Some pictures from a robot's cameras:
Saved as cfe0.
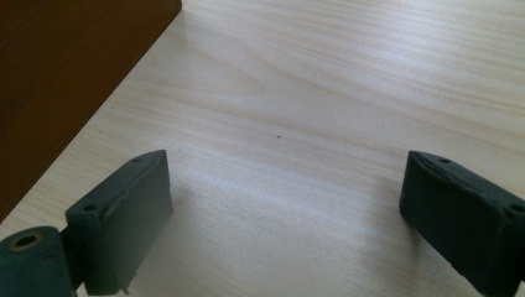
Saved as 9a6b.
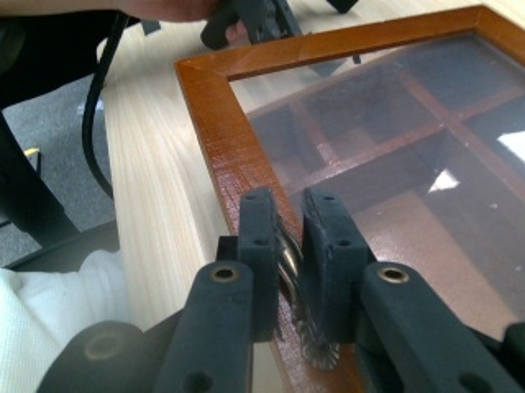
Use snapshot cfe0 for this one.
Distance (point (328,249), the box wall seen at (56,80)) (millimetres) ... 123
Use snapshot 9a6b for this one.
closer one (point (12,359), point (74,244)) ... point (12,359)
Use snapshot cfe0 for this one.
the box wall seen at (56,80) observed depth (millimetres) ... 105
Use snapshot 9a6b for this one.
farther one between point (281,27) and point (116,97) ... point (116,97)
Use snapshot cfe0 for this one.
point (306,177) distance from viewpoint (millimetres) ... 110
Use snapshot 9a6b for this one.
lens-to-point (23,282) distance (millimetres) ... 344
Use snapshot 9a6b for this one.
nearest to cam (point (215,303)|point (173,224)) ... point (215,303)
